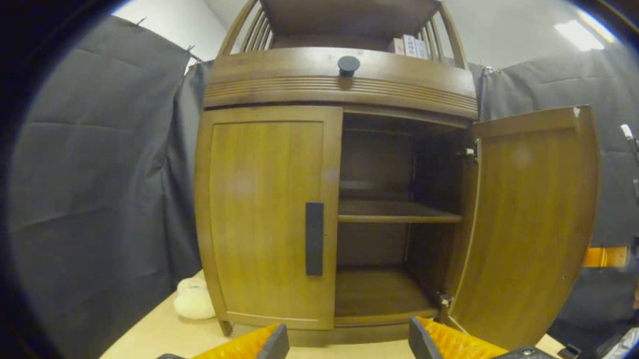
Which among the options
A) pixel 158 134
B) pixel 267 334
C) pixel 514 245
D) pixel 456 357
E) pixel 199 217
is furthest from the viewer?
pixel 158 134

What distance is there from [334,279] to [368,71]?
0.457m

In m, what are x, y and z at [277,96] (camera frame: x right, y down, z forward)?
(-0.078, -0.171, 0.386)

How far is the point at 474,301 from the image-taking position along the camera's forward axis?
32.7 cm

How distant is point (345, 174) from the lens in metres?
0.734

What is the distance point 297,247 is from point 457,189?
377mm

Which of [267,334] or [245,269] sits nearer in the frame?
[267,334]

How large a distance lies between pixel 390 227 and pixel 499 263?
0.466 metres

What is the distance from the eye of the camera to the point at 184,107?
1000mm

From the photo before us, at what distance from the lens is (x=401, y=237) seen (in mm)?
748

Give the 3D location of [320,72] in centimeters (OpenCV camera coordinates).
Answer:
(-0.3, -22.8, 38.6)

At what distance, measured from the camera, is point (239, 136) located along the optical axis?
0.388m

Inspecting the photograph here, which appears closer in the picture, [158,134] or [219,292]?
[219,292]

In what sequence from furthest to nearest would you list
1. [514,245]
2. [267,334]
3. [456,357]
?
1. [514,245]
2. [267,334]
3. [456,357]

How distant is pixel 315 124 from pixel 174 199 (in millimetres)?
901

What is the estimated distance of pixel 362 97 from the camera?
0.388 metres

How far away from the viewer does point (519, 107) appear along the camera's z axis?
0.751 meters

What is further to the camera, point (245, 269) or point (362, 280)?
point (362, 280)

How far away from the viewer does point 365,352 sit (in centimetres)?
38.6

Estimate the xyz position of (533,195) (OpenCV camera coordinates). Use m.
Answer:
(0.323, 0.013, 0.235)

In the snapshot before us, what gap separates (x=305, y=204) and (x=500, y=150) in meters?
0.374

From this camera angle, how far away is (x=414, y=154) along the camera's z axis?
72.2cm

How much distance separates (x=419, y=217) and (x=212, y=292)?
47.4cm
